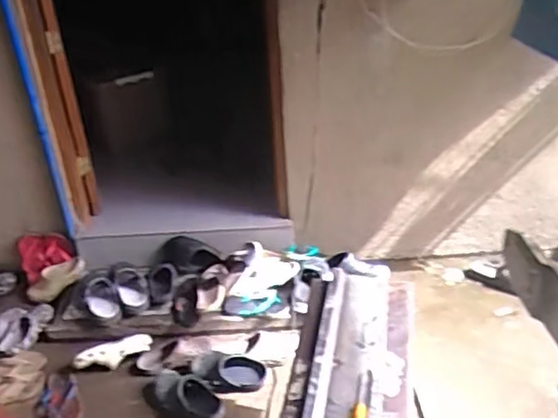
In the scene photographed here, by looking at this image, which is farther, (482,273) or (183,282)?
(482,273)

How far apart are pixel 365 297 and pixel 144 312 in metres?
0.905

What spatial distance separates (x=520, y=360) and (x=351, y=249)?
76.9cm

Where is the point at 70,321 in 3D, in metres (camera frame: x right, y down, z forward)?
(-0.716, 0.387, 2.097)

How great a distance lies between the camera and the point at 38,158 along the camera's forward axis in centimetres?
203.2

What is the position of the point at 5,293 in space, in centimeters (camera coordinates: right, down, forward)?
(-99.7, 30.7, 221.6)

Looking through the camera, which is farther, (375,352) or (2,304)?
(2,304)

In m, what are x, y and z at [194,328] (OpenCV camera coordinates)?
(-0.288, 0.410, 2.087)

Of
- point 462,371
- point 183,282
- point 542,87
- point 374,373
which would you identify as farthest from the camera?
point 542,87

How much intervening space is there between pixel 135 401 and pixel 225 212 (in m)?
0.783

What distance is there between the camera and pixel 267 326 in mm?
2150

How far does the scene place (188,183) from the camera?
284.8 cm

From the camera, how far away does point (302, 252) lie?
2323 millimetres

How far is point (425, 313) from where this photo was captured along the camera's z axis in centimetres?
223.4

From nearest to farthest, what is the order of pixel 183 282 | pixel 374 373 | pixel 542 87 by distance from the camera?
pixel 374 373, pixel 183 282, pixel 542 87

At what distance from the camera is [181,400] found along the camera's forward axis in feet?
6.129

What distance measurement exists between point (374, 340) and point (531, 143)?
150.2 cm

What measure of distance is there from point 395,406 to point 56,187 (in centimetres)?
138.4

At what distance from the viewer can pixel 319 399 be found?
4.186 feet

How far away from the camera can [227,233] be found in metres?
2.321

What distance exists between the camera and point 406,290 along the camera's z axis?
1606 millimetres

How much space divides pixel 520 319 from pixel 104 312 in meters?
1.467

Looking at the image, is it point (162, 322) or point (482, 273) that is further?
point (482, 273)
